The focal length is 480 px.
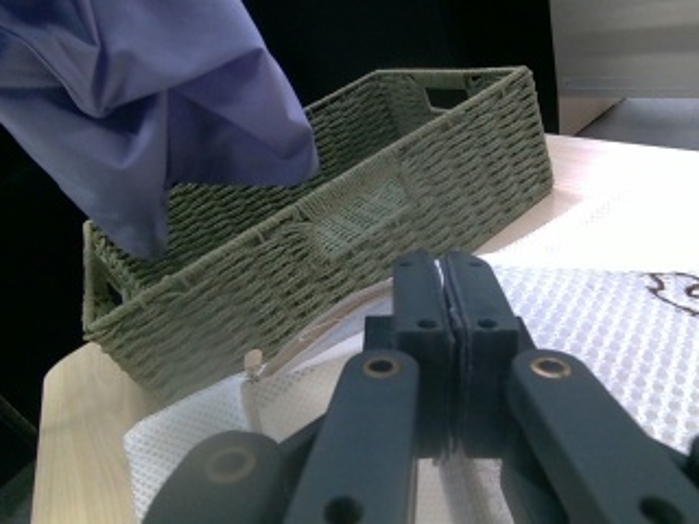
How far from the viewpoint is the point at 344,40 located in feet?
3.81

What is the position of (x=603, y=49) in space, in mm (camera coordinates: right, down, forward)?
(796, -667, 1406)

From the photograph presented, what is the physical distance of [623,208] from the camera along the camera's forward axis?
365 millimetres

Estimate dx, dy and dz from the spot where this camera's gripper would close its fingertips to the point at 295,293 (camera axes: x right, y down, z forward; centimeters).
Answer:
(-5.7, 1.6, 23.7)

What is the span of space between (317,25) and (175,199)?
2.543ft

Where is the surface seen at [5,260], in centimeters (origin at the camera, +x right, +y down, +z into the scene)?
(-72.9, -0.2, 108.1)

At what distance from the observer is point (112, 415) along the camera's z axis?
42.8cm

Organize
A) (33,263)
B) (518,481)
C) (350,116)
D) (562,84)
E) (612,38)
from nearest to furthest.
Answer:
(518,481), (350,116), (33,263), (612,38), (562,84)

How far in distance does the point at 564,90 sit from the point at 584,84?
84 millimetres

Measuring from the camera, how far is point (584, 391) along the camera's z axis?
0.06 m

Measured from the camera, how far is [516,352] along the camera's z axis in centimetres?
7.9

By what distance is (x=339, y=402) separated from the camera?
0.07 m

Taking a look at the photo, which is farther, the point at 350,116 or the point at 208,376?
the point at 350,116

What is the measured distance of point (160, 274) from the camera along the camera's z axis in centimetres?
54.6

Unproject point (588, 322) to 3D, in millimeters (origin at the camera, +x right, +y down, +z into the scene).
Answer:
(83, 21, 157)

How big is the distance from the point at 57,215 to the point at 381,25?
87.6 centimetres

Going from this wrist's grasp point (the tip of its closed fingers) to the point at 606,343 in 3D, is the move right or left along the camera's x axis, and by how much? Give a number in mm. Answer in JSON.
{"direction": "right", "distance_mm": 63}

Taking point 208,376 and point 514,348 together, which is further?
point 208,376

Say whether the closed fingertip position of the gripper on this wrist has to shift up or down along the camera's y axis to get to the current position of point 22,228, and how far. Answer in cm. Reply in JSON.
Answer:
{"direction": "up", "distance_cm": 7.9}

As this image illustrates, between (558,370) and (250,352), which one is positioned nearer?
(558,370)

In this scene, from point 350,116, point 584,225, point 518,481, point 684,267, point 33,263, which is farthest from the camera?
point 33,263

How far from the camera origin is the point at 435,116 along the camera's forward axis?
21.48 inches

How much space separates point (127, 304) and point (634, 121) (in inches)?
70.38

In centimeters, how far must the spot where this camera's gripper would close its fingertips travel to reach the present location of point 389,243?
26.0

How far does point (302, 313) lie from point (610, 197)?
10.79 inches

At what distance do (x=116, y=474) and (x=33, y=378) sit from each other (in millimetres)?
968

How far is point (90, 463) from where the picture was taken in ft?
1.27
